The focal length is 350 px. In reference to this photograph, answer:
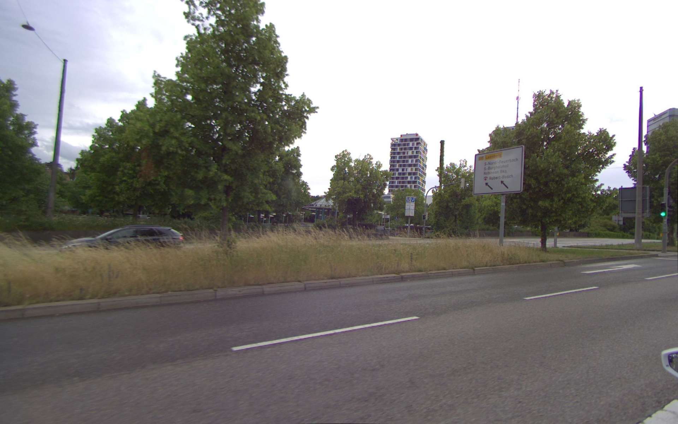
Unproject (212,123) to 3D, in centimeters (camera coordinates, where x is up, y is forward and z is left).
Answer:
(243, 970, 360)

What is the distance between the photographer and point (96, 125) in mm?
25692

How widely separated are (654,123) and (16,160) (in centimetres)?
4799

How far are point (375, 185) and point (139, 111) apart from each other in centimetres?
2997

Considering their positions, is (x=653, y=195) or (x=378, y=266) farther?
(x=653, y=195)

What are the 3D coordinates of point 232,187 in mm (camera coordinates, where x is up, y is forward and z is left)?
(726, 9764, 3050)

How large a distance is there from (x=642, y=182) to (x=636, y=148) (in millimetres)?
4252

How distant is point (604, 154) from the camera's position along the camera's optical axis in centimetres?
1670

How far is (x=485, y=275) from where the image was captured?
33.9 feet

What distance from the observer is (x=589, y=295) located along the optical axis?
23.9ft

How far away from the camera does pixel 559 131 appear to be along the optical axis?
1745 cm

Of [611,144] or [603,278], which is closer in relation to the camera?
[603,278]

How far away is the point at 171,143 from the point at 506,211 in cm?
1749

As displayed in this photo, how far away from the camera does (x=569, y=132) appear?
16922mm

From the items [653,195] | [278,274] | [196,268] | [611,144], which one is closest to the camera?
[196,268]

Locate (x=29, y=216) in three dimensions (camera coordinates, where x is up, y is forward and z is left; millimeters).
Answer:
(-148, 23008, 20644)

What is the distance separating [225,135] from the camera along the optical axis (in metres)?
8.82

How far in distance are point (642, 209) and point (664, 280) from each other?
21846mm

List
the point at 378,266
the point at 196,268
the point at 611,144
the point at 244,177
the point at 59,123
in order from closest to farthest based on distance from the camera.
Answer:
the point at 196,268 < the point at 244,177 < the point at 378,266 < the point at 611,144 < the point at 59,123

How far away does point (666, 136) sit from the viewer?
1061 inches

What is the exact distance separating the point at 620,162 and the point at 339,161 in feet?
81.9

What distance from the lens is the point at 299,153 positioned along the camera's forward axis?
103ft

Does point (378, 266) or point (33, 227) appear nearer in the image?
point (378, 266)
